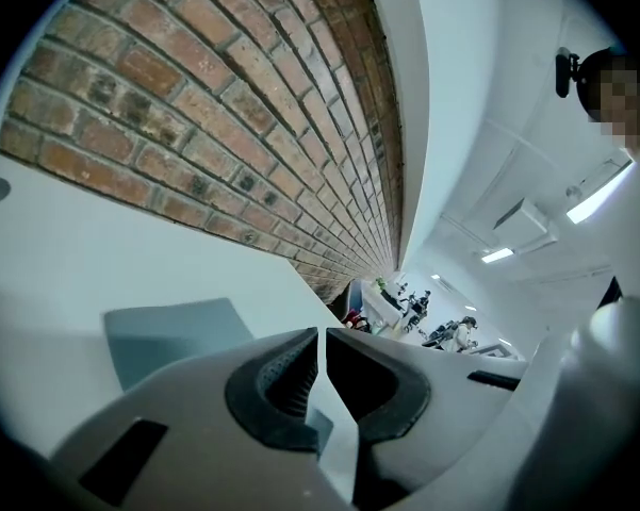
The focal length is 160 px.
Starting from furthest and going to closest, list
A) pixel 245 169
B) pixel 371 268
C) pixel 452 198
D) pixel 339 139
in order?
pixel 452 198, pixel 371 268, pixel 339 139, pixel 245 169

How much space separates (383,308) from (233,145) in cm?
184.5

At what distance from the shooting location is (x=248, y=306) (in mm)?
264

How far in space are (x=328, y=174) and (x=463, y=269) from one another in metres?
4.905

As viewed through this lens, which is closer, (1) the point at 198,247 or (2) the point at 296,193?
(1) the point at 198,247

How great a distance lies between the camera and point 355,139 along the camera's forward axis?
0.439 meters

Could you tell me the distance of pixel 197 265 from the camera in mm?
240

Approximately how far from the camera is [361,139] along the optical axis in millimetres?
455

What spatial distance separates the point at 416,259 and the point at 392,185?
4537 millimetres

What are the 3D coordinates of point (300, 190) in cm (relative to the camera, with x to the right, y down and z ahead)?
(-5.5, -18.9, 44.2)

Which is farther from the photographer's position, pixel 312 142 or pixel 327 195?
pixel 327 195

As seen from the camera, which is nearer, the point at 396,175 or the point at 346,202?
the point at 346,202

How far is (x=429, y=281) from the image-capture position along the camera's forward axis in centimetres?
434.5

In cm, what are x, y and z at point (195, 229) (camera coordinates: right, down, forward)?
(-27.6, -5.7, 30.4)

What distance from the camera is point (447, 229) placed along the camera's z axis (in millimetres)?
3118

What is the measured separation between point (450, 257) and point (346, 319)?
428.8cm

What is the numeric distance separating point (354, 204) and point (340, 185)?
16.9cm

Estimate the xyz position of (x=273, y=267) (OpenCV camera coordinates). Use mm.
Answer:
(-137, 36, 460)

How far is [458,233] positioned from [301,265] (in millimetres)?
3924

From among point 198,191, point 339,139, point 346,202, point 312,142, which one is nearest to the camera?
point 198,191

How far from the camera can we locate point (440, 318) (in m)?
3.801

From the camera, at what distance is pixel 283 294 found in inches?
15.18

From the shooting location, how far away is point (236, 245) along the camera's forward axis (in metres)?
0.404
